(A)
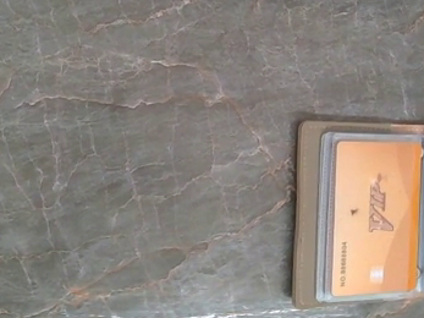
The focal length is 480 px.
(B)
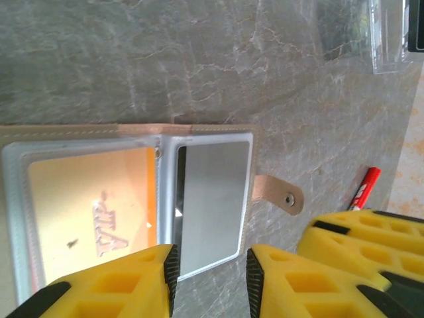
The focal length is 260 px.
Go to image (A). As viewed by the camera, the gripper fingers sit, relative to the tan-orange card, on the left.
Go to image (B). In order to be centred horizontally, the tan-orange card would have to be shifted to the right.
